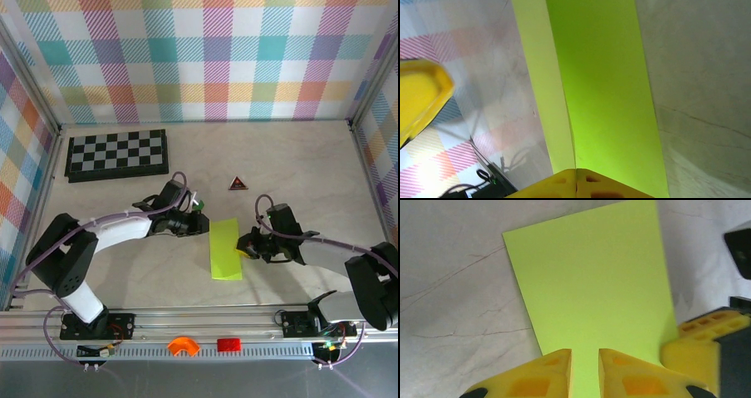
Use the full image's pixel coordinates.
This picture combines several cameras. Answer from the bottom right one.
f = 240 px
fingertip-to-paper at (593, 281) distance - 6.9cm.
